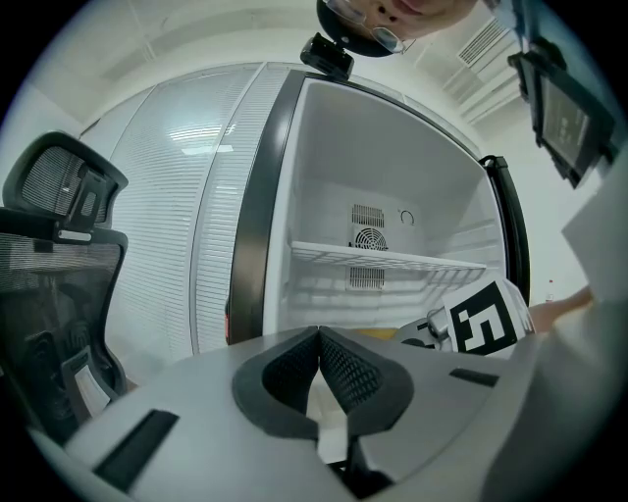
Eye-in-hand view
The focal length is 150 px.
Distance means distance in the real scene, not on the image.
**Question:** If I drew a straight line from the point at column 197, row 240 to the point at column 414, row 244, how long would it be?
**Answer:** I'd say 0.775 meters.

**Question:** Please determine whether the point at column 225, row 287 is closer to the camera than the point at column 389, row 162. (yes/no)
**Answer:** no

**Question:** How far away from the viewer does the point at column 307, row 239 sit?
**Answer:** The depth is 0.298 meters.

**Question:** The point at column 197, row 240 — depth?
**Answer:** Approximately 0.524 meters.

**Question:** How far away from the viewer does the point at column 293, row 264 sit?
**Answer:** The point at column 293, row 264 sits about 0.295 meters away.

**Question:** please estimate depth for the point at column 316, row 290
**Answer:** Roughly 0.302 meters from the viewpoint.

**Question:** Taking depth into account, what's the distance between the point at column 225, row 287 and the point at column 316, row 290?
**Answer:** Approximately 0.446 meters.

**Question:** What's the depth to the point at column 414, row 244?
**Answer:** 0.348 meters, roughly.

